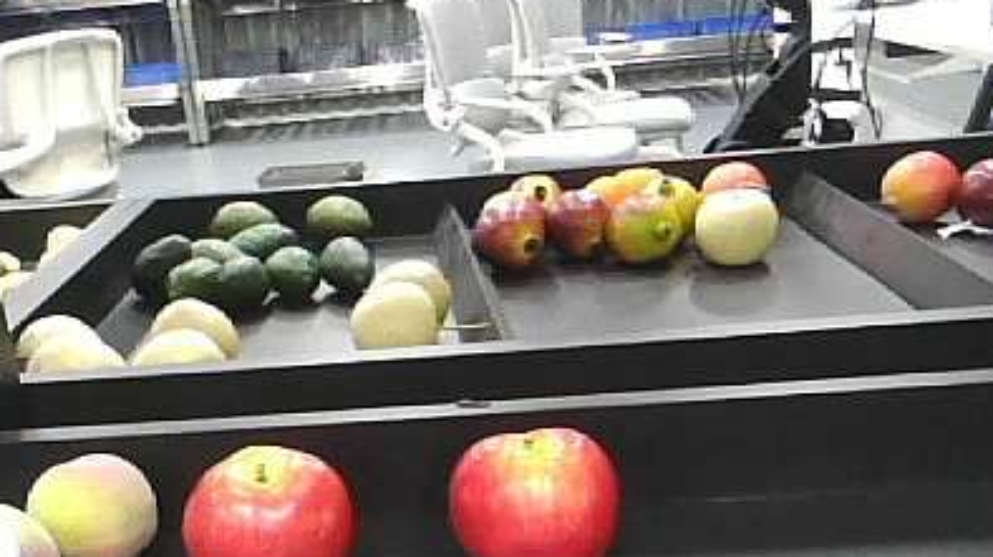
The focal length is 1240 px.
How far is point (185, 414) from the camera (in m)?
0.938
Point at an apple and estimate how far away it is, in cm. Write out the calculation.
Position in the image: (538, 495)
Edges: (452, 507), (618, 507)
Apparent size = 618 − 452 = 166 px
Physical size ≈ 9.5 cm
Depth = focal length × physical size / apparent size = 1240 × 9.5 / 166 = 71.0 cm
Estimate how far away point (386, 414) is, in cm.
81.9
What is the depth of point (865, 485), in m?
0.819
